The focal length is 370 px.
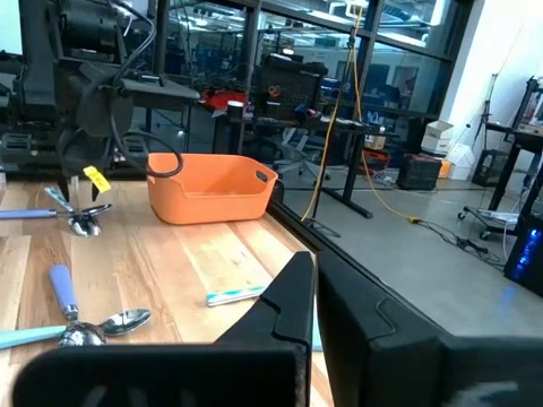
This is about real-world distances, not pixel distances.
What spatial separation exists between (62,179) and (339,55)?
3.92m

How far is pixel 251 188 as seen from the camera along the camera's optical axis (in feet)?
2.29

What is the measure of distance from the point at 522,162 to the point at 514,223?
77.3cm

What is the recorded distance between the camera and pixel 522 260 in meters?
2.53

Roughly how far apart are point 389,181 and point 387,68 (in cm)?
151.0

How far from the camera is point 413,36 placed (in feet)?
15.40

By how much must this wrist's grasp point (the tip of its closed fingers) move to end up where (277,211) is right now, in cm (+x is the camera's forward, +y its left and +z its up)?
(54.9, 0.1, 0.3)

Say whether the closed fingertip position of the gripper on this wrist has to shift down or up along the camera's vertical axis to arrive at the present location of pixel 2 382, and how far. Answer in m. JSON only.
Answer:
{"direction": "down", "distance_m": 0.112}

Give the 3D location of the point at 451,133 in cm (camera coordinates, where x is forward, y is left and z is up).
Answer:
(515.2, -258.0, 99.3)

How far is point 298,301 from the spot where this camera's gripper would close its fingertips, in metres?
0.04

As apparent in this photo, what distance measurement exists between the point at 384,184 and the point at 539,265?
7.013 feet

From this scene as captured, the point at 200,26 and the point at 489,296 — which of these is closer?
the point at 489,296

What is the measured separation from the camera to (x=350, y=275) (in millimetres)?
85

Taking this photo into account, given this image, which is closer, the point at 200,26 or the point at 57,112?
the point at 57,112

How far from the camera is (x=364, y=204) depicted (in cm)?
369.9

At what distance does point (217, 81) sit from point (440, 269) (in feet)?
6.87

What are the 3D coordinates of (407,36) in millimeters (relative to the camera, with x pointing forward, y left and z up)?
(4671, -1764, 2156)

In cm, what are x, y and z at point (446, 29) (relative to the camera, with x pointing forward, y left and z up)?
(482.3, -234.6, 232.8)

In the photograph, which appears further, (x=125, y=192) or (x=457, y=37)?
(x=457, y=37)

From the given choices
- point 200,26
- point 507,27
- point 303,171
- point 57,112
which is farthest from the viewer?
point 507,27

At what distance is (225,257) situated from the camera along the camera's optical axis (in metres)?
0.50

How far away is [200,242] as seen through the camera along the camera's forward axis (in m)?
0.53

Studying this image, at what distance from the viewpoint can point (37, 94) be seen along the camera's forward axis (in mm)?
590

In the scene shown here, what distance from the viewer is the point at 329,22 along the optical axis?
382.9 centimetres

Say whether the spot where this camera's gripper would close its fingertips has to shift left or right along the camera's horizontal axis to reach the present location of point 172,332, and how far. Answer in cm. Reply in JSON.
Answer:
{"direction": "left", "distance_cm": 10.6}

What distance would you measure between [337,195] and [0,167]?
10.668ft

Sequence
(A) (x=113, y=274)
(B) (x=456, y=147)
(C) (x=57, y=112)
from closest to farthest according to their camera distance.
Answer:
(A) (x=113, y=274) → (C) (x=57, y=112) → (B) (x=456, y=147)
